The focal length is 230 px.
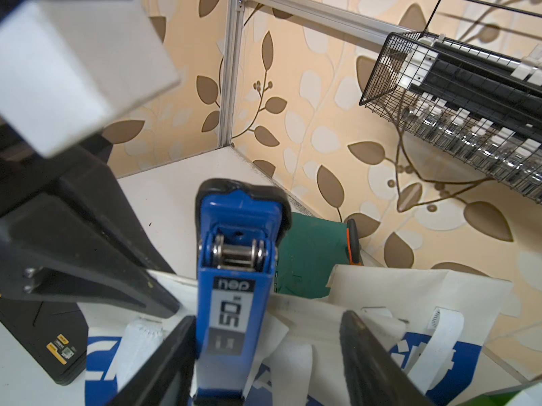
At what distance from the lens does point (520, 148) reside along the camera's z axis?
0.832 ft

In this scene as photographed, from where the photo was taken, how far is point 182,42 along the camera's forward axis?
58.2 centimetres

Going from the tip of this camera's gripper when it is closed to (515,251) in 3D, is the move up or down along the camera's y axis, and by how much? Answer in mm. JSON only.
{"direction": "down", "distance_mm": 31}

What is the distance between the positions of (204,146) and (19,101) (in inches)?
32.41

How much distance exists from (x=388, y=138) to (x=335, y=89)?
15.9 cm

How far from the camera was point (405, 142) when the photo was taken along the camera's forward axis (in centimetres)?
47.0

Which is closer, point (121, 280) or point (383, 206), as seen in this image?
point (121, 280)

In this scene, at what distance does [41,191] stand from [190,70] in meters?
0.666

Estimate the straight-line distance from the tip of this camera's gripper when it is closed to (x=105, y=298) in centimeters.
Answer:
9.5

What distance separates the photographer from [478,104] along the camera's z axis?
0.263 m

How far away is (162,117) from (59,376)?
0.583m

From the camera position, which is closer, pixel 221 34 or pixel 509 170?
pixel 509 170

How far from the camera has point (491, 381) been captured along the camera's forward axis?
43.4 cm

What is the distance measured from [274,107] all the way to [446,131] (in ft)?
1.529

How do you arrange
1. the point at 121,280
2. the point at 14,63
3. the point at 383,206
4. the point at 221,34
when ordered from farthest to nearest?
the point at 221,34 → the point at 383,206 → the point at 121,280 → the point at 14,63

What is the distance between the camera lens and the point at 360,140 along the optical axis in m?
0.530

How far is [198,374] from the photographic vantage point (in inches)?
3.83

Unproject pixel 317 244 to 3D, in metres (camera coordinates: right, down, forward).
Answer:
(0.101, 0.084, 0.499)

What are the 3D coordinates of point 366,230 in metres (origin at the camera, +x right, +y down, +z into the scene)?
(0.244, 0.066, 0.594)

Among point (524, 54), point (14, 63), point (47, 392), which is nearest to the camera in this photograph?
point (14, 63)

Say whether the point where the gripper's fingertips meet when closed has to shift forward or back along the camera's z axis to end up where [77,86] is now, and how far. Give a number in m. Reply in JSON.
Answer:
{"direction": "back", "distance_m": 0.043}

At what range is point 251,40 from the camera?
2.105 ft

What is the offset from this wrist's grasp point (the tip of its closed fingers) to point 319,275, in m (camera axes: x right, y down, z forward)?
(0.095, 0.082, 0.348)

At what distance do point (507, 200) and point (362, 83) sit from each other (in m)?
0.326

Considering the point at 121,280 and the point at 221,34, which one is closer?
the point at 121,280

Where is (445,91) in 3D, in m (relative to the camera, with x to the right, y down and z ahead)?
(0.209, -0.125, 0.277)

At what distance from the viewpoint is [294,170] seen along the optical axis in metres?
0.686
